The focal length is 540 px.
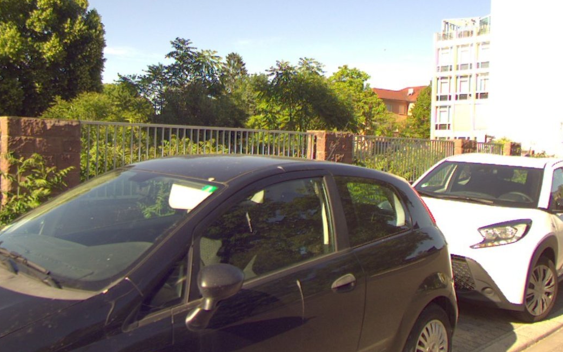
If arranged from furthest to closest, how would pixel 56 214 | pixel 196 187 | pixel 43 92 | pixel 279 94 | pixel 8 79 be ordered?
pixel 43 92
pixel 8 79
pixel 279 94
pixel 56 214
pixel 196 187

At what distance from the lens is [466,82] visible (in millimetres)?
71076

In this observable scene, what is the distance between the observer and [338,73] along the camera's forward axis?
3039 inches

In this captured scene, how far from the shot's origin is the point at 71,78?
49293 millimetres

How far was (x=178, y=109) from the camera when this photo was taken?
16.0 metres

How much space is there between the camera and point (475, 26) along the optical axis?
70351 mm

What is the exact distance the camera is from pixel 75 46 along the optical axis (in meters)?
47.8

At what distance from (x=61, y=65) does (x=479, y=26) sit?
49.8m

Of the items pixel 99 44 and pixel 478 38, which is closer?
pixel 99 44

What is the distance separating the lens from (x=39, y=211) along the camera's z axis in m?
3.01

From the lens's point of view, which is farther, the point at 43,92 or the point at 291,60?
the point at 43,92

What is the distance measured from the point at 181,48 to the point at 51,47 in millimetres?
26019

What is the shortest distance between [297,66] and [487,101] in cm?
4979

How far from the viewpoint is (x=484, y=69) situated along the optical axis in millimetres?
69346

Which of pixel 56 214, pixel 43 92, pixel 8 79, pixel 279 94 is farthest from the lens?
pixel 43 92

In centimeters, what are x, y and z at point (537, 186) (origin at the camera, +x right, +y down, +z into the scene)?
(268, 10, 626)

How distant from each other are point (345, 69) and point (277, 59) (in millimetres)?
53568

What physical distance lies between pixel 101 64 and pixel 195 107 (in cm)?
3991

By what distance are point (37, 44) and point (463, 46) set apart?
2015 inches

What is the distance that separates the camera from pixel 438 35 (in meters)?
72.5

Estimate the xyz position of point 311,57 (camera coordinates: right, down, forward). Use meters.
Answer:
(1.31, -5.33, 25.44)

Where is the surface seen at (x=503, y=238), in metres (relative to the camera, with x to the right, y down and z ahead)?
(2.04, 0.55, 5.46)

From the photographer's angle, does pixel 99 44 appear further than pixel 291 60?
Yes
